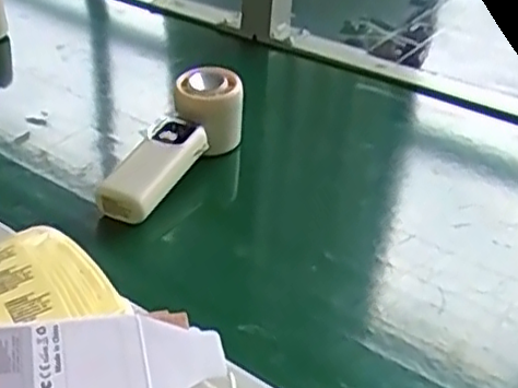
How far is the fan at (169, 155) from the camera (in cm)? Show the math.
Edge pixels: (236, 73), (126, 223)
Real span ≈ 14.6 cm
Span in the image = sqrt((236 - 126)^2 + (223 - 73)^2) = 186 px
Focal length ≈ 730 px
Depth = focal length * real span / span in the image = 730 * 14.6 / 186 = 57.3 cm
